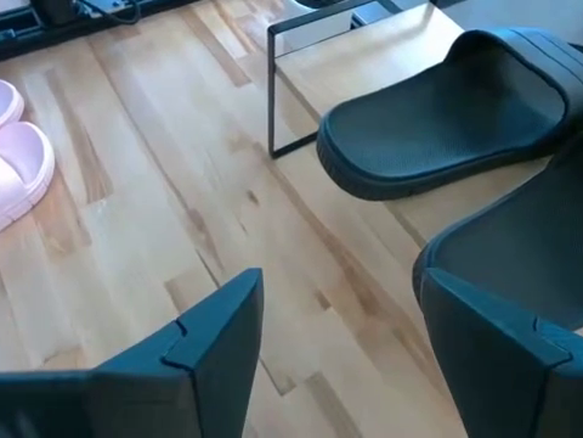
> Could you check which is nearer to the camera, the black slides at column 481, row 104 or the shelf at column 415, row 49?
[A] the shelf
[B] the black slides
[B]
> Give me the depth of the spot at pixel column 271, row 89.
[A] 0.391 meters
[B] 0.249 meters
[A]
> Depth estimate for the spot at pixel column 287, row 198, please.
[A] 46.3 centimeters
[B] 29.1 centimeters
[A]
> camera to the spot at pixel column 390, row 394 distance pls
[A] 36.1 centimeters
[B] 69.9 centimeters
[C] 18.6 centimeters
[A]
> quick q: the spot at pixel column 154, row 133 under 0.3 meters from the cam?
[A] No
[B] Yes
[A]
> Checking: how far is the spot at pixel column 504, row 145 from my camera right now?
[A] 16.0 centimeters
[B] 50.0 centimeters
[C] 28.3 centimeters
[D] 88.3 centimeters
[C]
